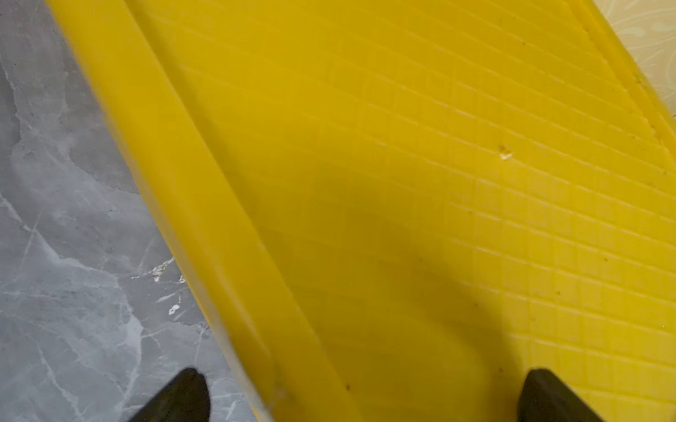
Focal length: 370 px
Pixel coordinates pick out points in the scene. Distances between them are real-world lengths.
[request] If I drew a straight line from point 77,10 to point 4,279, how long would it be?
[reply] ~9.5 in.
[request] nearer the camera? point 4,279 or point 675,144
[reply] Point 675,144.
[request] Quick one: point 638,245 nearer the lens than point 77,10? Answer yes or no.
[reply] No.
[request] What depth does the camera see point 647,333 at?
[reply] ~4.5 in.
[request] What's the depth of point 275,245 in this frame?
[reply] ~3.4 in.
